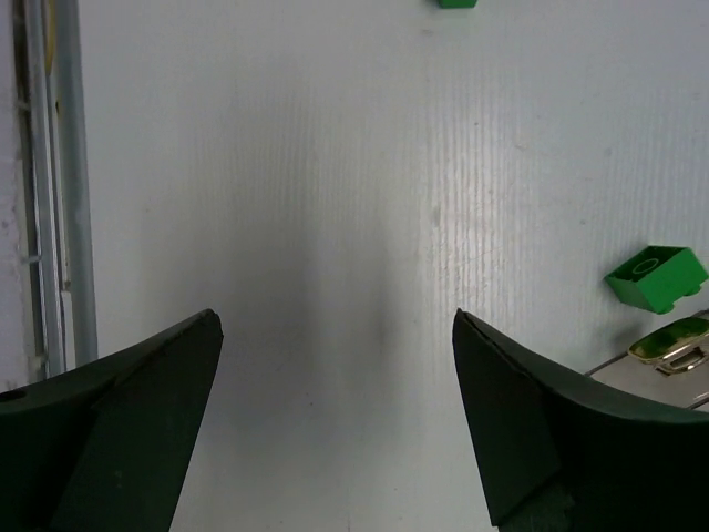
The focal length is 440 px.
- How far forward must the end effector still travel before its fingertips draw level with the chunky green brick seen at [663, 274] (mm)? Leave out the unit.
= 55
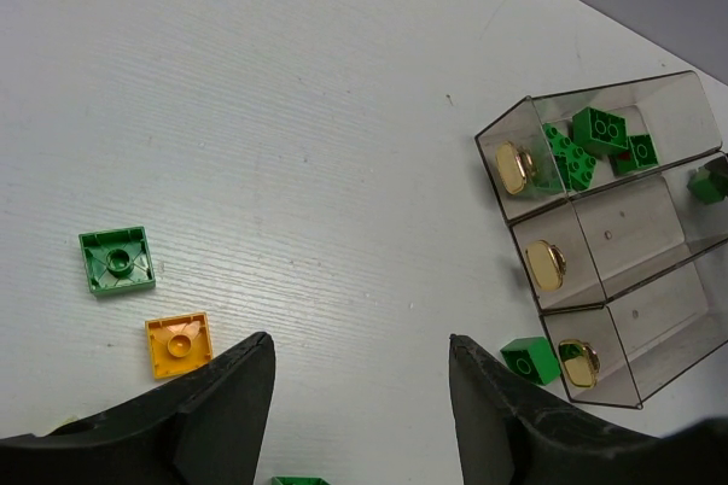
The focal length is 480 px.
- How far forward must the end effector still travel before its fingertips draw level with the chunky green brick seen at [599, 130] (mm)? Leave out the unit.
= 307
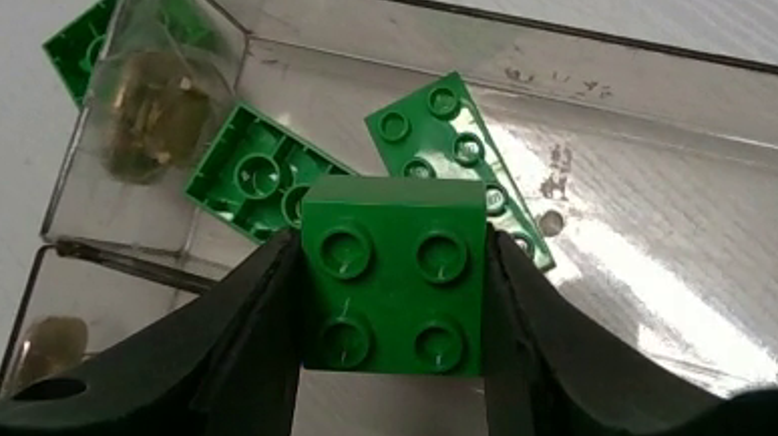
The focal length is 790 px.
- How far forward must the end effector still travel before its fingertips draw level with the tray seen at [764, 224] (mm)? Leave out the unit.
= 44
